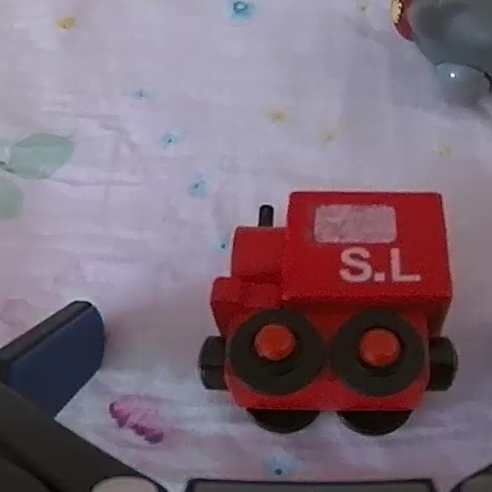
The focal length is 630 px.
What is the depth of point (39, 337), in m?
0.11
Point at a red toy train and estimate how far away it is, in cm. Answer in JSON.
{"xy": [333, 315], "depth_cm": 12.3}
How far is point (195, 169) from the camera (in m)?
0.18
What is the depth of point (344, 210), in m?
0.14
